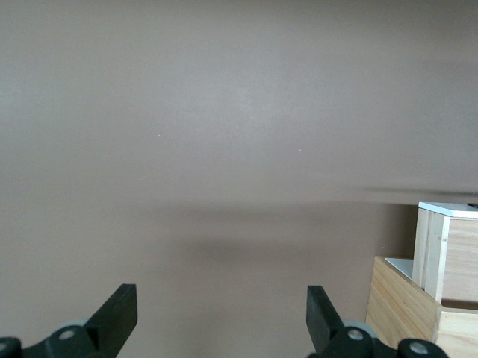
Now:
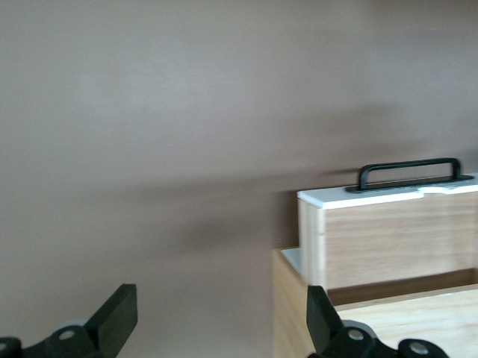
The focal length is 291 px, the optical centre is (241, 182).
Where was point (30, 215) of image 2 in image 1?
[185, 191]
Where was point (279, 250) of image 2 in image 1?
[383, 257]
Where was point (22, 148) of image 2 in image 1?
[190, 138]
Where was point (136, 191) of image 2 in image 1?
[267, 184]
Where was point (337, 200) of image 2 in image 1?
[465, 210]
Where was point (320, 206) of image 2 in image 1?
[447, 214]
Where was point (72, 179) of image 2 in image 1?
[221, 167]
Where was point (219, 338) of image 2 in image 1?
hidden
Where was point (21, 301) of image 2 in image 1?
[164, 258]
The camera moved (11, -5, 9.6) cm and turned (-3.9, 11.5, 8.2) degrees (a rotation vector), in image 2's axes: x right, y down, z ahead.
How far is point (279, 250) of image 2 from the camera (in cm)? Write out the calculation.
Same point in image 1: (383, 257)
Lens distortion: small
With the camera's turn undone = (383, 257) rotated by (3.9, -11.5, -8.2) degrees = (322, 216)
Shift in x = 322 - 279 = 43 px
Pixels from centre = 322 - 241 = 81 px
Depth = (focal length * move right - pixels from centre * move ahead) / shift = (291 * 11 - 81 * 9.6) / 43 = (3201 - 777.6) / 43 = 2423.4 / 43 = 56.4 cm
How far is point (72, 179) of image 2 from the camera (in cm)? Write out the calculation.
Same point in image 1: (221, 167)
Lens distortion: small
With the camera's turn undone = (221, 167) rotated by (3.9, -11.5, -8.2) degrees = (157, 154)
Shift in x = 157 - 72 = 85 px
Pixels from centre = 157 - 241 = -84 px
Depth = (focal length * move right - pixels from centre * move ahead) / shift = (291 * 11 - (-84) * 9.6) / 85 = (3201 - (-806.4)) / 85 = 4007.4 / 85 = 47.1 cm
